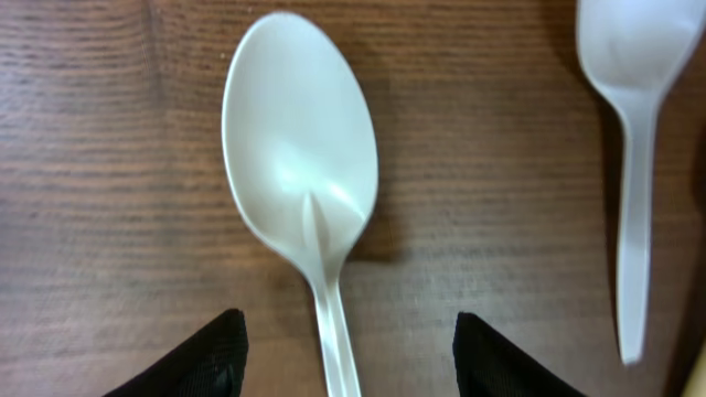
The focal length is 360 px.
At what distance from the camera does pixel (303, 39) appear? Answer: ~3.0 in
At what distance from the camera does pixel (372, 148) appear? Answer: ~3.5 in
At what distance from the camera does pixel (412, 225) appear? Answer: ~4.3 in
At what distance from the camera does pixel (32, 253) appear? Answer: ~3.7 in
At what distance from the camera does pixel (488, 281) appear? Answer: ~4.8 in
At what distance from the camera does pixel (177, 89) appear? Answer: ~3.5 in
